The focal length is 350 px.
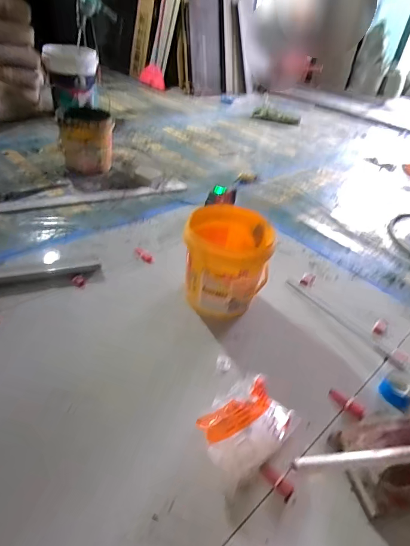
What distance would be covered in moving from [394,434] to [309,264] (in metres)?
0.66

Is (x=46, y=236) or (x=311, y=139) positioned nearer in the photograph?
(x=46, y=236)

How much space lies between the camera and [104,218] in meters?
1.32

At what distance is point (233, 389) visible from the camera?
0.79m

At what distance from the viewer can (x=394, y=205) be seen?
183.7 cm

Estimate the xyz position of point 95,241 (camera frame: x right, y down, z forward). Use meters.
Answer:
(-0.373, -0.107, 1.200)

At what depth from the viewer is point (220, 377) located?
0.85m

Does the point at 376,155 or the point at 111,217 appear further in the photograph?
the point at 376,155

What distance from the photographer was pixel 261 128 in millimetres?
2597

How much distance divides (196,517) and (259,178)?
5.076ft

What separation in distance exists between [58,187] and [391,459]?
1597 millimetres

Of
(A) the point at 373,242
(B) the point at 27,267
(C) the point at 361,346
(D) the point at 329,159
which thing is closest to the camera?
(C) the point at 361,346

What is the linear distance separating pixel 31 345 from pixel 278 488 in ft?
2.66

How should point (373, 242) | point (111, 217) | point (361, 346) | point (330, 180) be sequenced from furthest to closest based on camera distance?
point (330, 180), point (373, 242), point (111, 217), point (361, 346)

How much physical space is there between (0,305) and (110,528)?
63.6cm

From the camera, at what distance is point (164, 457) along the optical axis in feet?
2.21

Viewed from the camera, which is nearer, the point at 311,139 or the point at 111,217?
the point at 111,217

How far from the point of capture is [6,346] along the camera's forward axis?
1.03 metres

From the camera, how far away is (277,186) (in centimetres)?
180.2

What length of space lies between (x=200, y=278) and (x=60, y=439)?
48.9 cm

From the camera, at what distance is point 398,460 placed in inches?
26.90

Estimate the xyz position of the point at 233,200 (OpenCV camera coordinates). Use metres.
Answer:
(0.120, -0.307, 1.491)

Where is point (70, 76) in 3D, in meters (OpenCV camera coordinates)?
(-0.811, -1.191, 2.137)
